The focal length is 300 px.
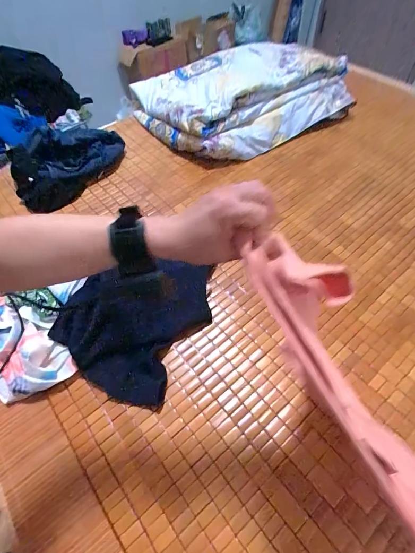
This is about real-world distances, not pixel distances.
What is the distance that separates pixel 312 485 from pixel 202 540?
193 millimetres

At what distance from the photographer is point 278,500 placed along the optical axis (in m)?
0.483

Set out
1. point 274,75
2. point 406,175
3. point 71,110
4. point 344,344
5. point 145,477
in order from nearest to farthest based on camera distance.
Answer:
point 145,477
point 344,344
point 406,175
point 274,75
point 71,110

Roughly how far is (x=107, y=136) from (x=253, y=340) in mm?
771

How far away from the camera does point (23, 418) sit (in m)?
0.565

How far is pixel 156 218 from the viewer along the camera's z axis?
30.4 cm

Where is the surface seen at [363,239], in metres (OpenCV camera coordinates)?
(0.408, -0.098, 0.781)

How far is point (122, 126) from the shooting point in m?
1.069

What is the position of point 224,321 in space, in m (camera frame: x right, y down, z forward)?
(0.037, 0.102, 0.670)

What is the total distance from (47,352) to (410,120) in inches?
49.94

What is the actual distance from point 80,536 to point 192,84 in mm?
1238

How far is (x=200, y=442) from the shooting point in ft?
1.755

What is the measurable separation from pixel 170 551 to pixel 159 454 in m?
0.129

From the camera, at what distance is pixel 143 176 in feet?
3.095

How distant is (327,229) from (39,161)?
0.868m

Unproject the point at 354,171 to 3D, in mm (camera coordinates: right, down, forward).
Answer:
(455, -327, 929)

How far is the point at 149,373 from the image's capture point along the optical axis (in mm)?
606

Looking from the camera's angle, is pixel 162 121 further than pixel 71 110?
No

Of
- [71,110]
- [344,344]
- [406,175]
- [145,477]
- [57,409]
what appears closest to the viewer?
[145,477]

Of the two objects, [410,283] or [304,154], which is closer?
[410,283]

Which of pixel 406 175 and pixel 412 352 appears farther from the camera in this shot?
pixel 406 175

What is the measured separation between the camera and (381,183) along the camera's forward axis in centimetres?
89.5

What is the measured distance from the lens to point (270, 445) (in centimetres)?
53.4
